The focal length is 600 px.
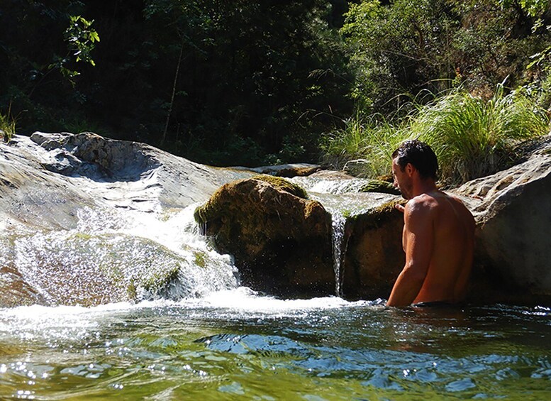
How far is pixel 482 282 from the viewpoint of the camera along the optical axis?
5.21m

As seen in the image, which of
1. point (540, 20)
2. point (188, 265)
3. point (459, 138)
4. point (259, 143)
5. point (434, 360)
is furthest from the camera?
point (259, 143)

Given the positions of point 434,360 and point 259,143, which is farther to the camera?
point 259,143

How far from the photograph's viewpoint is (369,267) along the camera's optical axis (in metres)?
5.70

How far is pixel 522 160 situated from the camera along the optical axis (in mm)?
6465

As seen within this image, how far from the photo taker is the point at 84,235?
222 inches

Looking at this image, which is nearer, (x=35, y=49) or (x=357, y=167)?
(x=357, y=167)

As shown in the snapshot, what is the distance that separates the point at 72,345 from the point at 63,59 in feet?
36.7

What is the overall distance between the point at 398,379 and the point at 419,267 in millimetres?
1830

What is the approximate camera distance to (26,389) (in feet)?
6.85

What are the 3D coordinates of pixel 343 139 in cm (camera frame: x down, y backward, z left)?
(-111, -1105, -124)

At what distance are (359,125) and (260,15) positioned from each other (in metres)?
5.45

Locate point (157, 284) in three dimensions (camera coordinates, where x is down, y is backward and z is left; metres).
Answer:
(0.70, -5.05, 0.98)

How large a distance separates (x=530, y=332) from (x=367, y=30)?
1147 centimetres

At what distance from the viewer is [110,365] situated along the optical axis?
8.07 feet

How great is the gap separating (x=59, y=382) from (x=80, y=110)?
13.1 metres

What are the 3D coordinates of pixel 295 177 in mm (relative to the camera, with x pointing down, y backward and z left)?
(-359, -9570, -314)

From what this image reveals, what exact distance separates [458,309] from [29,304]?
3.06m

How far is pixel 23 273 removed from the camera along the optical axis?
15.9 feet

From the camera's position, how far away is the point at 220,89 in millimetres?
15844

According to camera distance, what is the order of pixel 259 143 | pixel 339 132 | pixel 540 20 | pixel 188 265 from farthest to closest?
pixel 259 143, pixel 339 132, pixel 540 20, pixel 188 265

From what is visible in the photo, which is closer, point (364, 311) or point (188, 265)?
point (364, 311)

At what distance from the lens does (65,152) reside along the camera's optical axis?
26.7 feet
